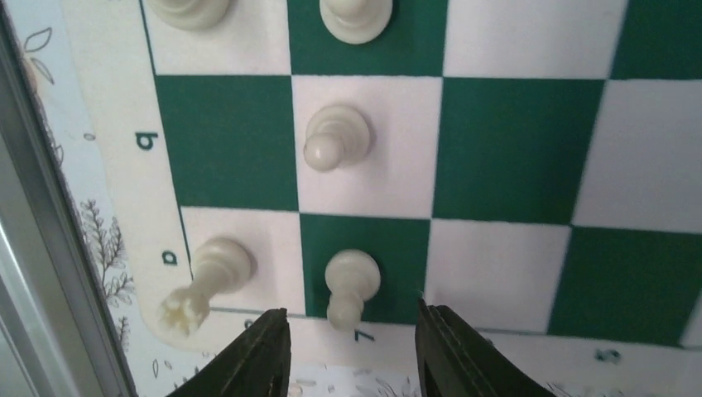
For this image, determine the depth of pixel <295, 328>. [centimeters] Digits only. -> 11.8
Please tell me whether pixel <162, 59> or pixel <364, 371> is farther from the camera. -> pixel <364, 371>
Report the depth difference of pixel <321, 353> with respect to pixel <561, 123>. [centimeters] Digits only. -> 3.6
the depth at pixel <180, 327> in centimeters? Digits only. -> 8.8
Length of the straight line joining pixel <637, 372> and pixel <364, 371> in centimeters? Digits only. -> 8.5
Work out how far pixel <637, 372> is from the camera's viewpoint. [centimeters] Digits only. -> 10.9
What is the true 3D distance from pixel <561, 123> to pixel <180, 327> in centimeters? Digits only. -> 10.6
